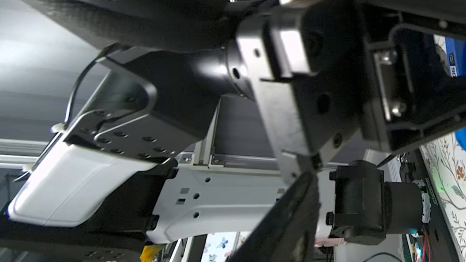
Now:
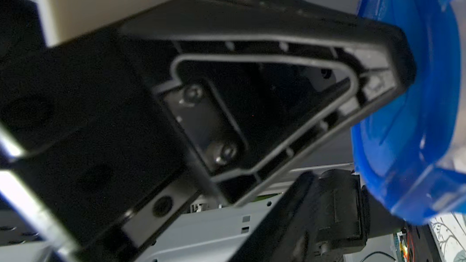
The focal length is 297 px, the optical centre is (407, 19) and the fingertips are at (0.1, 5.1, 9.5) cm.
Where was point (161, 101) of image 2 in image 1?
[370, 56]
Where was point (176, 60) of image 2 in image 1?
[396, 26]
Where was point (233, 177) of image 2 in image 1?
[402, 129]
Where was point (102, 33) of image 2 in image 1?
out of view
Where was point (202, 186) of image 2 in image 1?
[369, 132]
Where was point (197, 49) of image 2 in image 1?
[414, 21]
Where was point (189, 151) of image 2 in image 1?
[375, 100]
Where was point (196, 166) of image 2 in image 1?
[375, 114]
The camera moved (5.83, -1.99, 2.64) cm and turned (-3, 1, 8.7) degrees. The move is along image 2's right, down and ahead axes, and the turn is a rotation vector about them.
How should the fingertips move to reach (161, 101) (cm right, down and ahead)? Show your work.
In image 1: (370, 56)
Lens distortion: small
Without the rotation = (370, 56) rotated by (3, -1, -8.7) degrees = (370, 46)
Parallax in x = 370 - 161 = 209 px
Pixels from centre = 370 - 407 = -37 px
Depth = (focal length * move right - pixels from centre * move ahead) / parallax = (297 * 5.83 - (-37) * 2.64) / 209 = (1731.51 - (-97.68)) / 209 = 1829.19 / 209 = 8.8 cm
Right of the camera = (x - centre x) * depth / focal length = (161 - 407) * 8.8 / 297 = -7.3 cm
Down from the camera = (y - centre y) * depth / focal length = (101 - 19) * 8.8 / 297 = 2.4 cm
From the fingertips = (right, down, depth) - fingertips = (-7.3, 2.4, 8.8) - (0.1, 5.1, 9.5) = (-7.4, -2.7, -0.7) cm
Between the fingers? no
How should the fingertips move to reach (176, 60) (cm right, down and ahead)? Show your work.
In image 1: (396, 26)
Lens distortion: small
Without the rotation = (396, 26) rotated by (3, -1, -8.7) degrees = (391, 12)
Parallax in x = 391 - 176 = 215 px
Pixels from centre = 391 - 407 = -16 px
Depth = (focal length * move right - pixels from centre * move ahead) / parallax = (297 * 5.83 - (-16) * 2.64) / 215 = (1731.51 - (-42.24)) / 215 = 1773.75 / 215 = 8.2 cm
Right of the camera = (x - centre x) * depth / focal length = (176 - 407) * 8.2 / 297 = -6.4 cm
Down from the camera = (y - centre y) * depth / focal length = (60 - 19) * 8.2 / 297 = 1.1 cm
From the fingertips = (right, down, depth) - fingertips = (-6.4, 1.1, 8.2) - (0.1, 5.1, 9.5) = (-6.5, -4.0, -1.3) cm
Between the fingers? no
